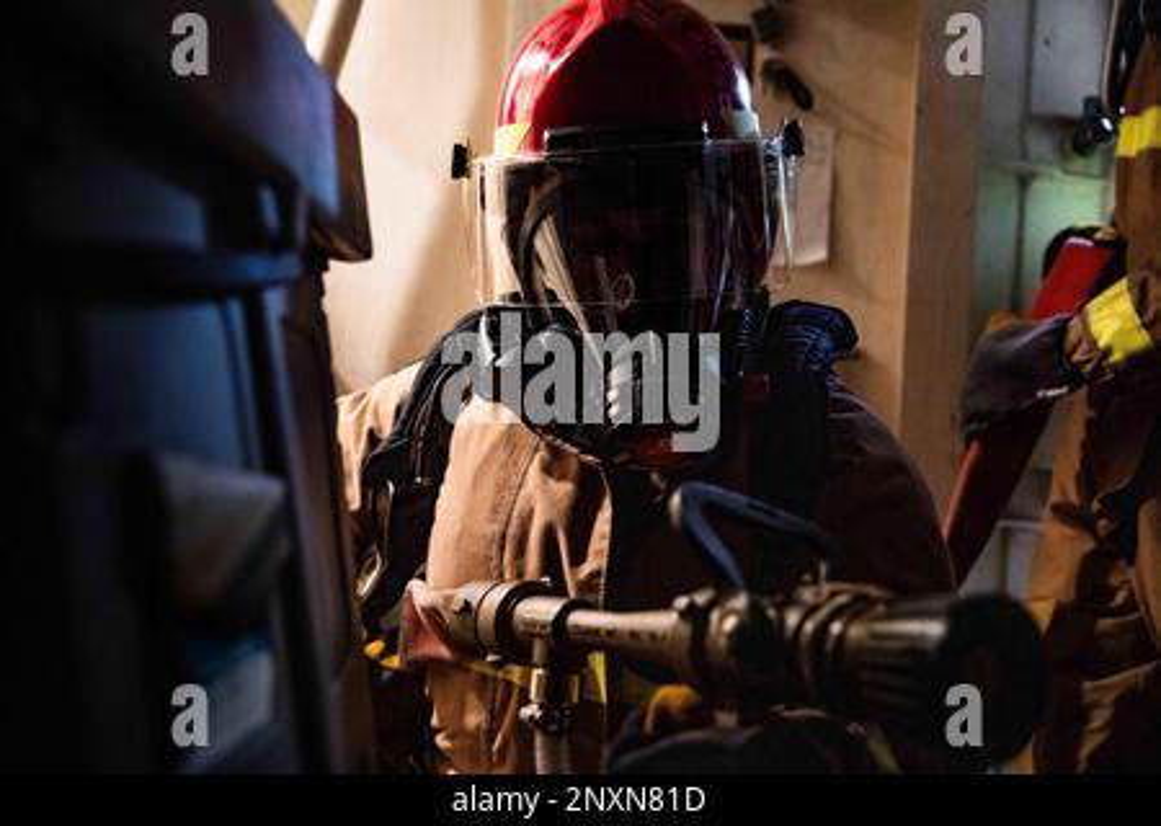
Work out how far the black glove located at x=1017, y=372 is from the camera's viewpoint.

1.74m

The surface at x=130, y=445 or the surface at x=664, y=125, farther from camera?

the surface at x=664, y=125

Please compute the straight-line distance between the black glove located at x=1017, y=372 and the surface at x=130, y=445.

1.13m

